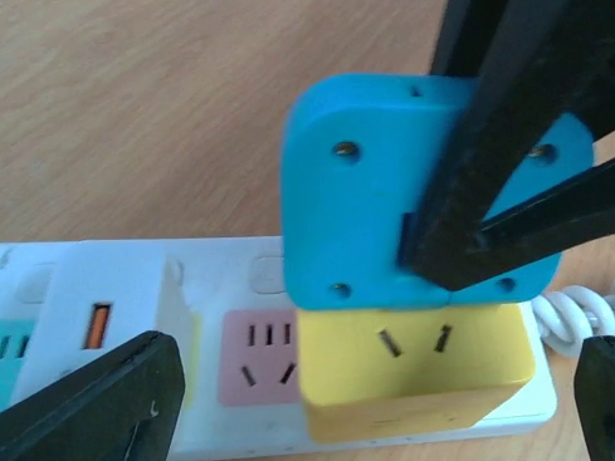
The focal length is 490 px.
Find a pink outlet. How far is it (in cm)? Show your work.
Location: (259, 371)
Edges: (259, 312), (259, 403)
Apparent size = 403 - 312 = 91 px
Real size: about 3.2 cm
Distance from the camera = focal length * real size / apparent size = 490 * 3.2 / 91 = 17.2 cm
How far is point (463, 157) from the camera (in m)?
0.09
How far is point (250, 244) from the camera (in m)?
0.20
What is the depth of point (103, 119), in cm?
26.5
